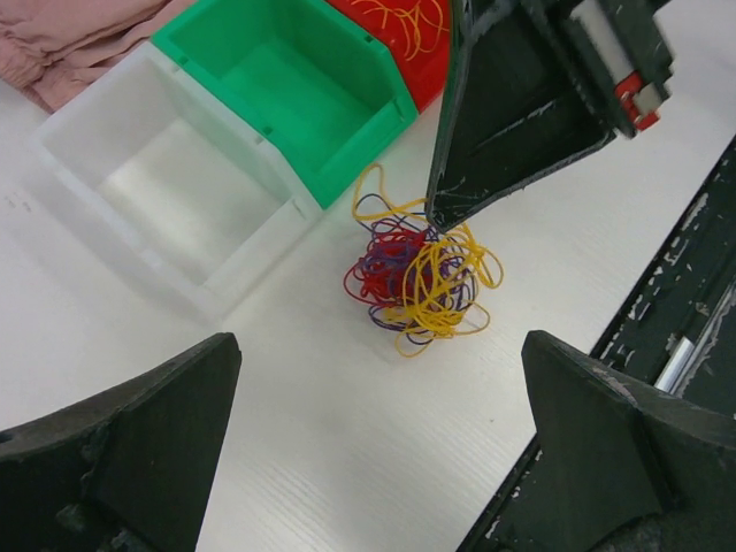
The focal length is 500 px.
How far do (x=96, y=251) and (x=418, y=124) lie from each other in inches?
11.75

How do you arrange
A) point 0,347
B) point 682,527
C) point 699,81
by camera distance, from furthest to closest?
point 699,81 > point 0,347 > point 682,527

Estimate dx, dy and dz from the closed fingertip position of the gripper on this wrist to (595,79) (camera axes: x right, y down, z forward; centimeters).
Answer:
(7.1, -8.3, 1.0)

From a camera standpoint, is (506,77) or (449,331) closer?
(506,77)

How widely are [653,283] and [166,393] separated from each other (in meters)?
0.430

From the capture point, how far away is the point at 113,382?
389 mm

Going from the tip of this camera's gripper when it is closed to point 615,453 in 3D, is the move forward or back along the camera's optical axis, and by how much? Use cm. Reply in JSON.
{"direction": "back", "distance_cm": 6.1}

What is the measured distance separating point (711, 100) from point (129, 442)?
1.893ft

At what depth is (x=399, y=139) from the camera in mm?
451

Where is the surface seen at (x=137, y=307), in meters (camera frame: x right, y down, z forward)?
(-0.185, 0.025, 0.405)

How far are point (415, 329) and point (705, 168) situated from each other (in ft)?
1.051

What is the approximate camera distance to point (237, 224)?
1.396 ft

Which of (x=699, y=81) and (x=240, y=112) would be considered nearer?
(x=240, y=112)

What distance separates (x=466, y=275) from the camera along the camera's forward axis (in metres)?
0.370

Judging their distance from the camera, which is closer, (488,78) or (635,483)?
(635,483)

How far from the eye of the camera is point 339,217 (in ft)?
1.409

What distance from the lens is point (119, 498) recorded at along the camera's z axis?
3.26 inches

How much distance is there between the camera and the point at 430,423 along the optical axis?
1.264 feet

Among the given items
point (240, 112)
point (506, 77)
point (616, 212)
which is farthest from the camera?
point (616, 212)

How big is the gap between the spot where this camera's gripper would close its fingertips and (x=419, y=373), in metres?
0.256

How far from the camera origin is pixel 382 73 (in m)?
0.399

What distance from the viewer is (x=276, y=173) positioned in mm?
370

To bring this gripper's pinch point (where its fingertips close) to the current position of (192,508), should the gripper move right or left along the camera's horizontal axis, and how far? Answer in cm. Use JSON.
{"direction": "left", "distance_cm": 4.3}

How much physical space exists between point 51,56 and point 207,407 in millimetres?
437

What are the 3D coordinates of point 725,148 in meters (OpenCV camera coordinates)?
(0.342, -0.122, 0.459)

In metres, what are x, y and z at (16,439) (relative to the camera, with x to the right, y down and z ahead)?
(-0.053, 0.025, 0.076)

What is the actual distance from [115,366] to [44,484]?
1.196 ft
